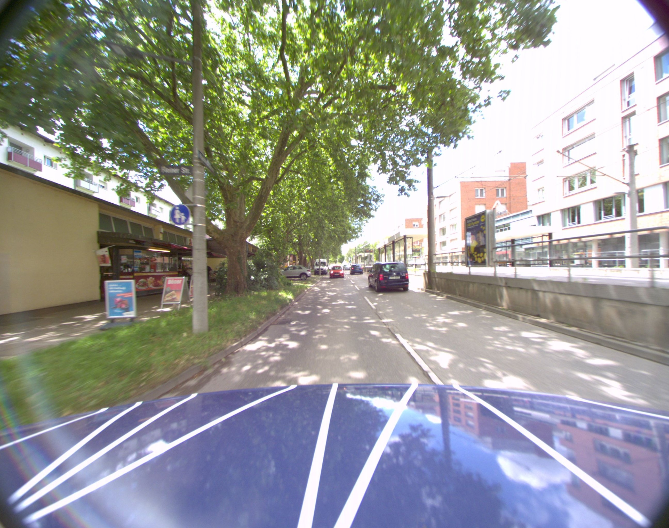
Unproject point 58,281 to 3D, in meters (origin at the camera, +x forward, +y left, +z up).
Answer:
(7.83, 9.25, -0.48)

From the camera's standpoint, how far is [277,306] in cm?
823

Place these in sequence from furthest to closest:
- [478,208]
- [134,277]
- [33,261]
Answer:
[478,208], [134,277], [33,261]

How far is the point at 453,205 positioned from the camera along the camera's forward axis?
4256cm

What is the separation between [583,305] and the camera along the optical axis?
14.8 feet

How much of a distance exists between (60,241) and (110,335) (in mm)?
5718

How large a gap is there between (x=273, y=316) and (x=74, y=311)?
7580 millimetres

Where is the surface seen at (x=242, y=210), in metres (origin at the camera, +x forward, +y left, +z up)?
(11.41, 4.52, 2.71)

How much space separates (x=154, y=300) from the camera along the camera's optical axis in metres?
11.1

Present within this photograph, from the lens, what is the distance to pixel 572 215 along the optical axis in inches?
901

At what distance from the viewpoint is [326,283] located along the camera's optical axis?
2117cm

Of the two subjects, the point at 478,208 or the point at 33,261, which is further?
the point at 478,208

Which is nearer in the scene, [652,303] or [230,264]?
[652,303]

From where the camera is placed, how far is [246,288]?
1043 cm

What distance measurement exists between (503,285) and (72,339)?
1099 cm

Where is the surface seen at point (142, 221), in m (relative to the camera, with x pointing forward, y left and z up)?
(12.15, 10.02, 2.32)

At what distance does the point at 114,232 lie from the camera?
34.9 feet

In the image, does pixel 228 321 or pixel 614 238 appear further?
pixel 614 238

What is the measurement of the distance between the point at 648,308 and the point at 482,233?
459cm

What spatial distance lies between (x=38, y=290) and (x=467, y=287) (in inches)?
553

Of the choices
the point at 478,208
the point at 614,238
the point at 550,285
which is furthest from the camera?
the point at 478,208

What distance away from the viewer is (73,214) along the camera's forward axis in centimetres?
841

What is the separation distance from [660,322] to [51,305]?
14572 mm
